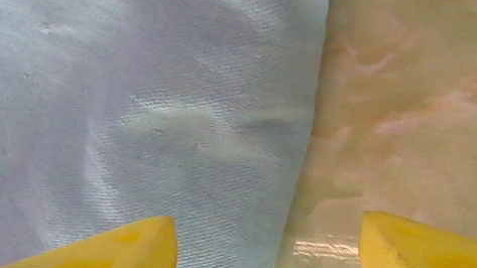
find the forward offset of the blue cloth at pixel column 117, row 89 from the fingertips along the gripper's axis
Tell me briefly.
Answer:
Still 9.1 centimeters.
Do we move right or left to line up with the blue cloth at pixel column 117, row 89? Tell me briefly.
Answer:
Left, judging by the image.
